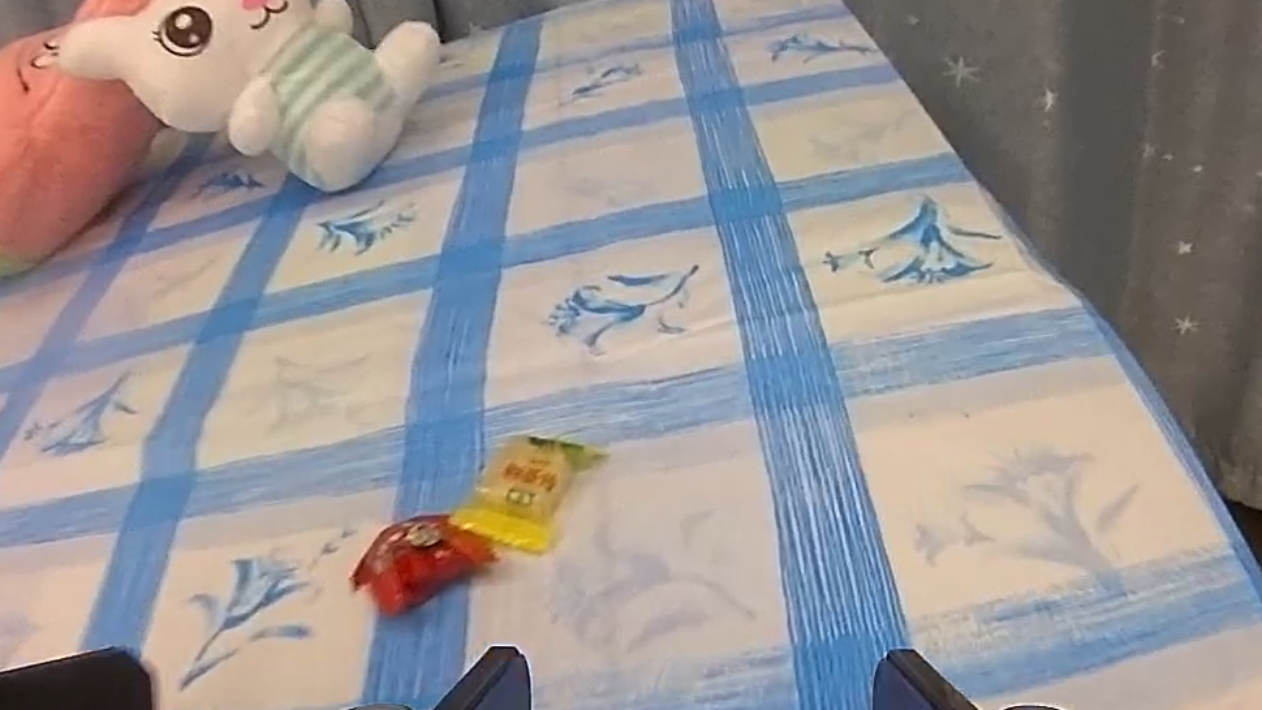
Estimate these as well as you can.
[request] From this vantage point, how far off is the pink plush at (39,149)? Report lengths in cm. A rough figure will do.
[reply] 44 cm
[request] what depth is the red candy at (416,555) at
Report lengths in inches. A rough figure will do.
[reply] 11 in
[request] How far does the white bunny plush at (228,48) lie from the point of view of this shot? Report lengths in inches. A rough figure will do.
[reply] 16 in
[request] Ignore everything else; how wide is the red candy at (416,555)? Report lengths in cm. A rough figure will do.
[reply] 3 cm
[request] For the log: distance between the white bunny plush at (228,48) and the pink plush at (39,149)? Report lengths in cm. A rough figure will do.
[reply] 15 cm
